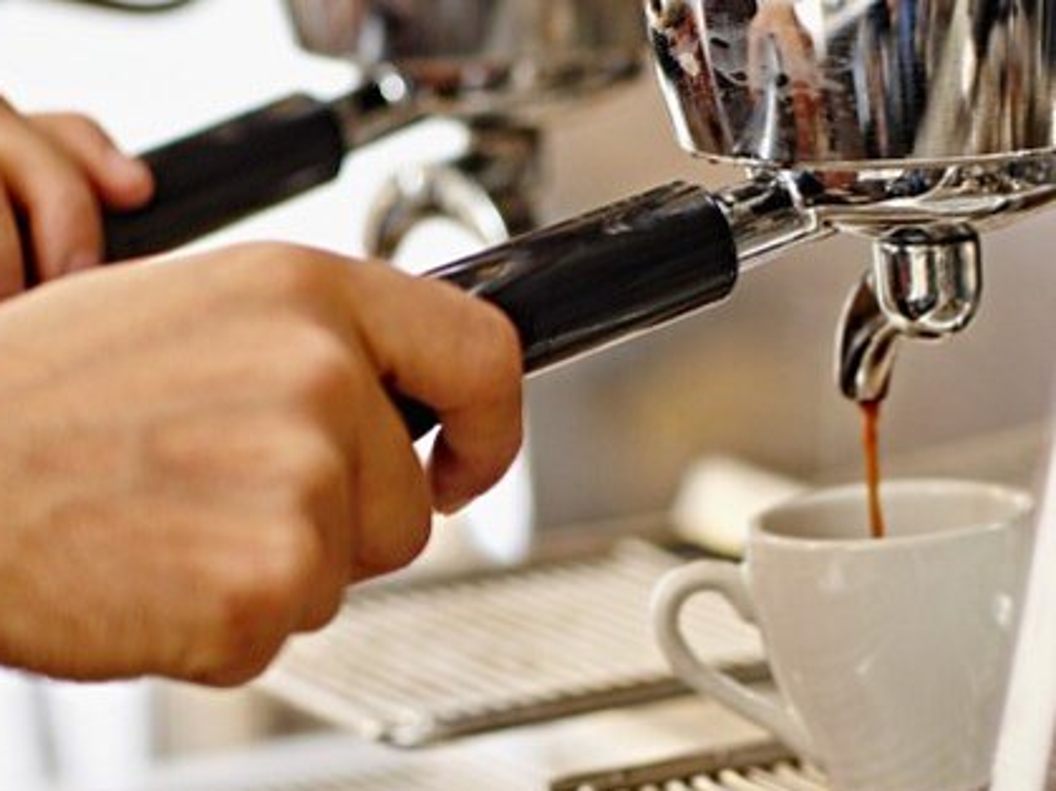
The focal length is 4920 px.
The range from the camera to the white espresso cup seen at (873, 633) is 1004 mm.
